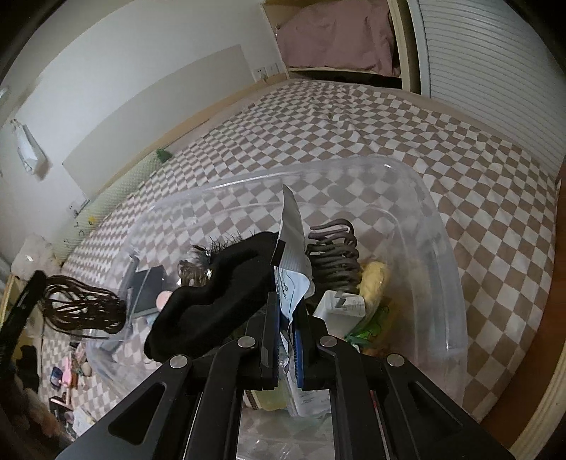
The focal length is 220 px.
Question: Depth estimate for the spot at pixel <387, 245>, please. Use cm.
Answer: 34.1 centimetres.

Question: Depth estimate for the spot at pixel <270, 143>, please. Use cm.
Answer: 67.0 centimetres.

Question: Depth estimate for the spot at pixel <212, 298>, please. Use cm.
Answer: 23.0 centimetres.

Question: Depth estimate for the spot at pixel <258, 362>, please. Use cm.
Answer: 7.2 centimetres.

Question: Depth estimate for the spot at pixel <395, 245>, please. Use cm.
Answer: 33.6 centimetres.

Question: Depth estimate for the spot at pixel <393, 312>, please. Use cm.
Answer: 20.3 centimetres.

